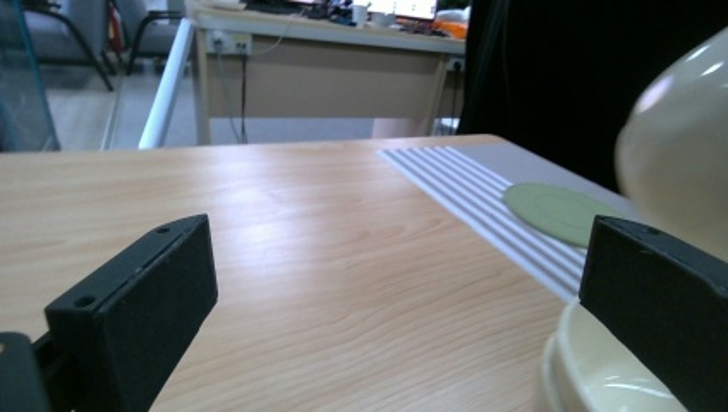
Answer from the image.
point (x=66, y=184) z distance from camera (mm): 371
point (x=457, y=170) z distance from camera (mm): 551
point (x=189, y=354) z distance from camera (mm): 226
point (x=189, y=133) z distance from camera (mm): 1843
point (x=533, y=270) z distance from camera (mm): 354
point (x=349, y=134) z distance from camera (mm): 2650
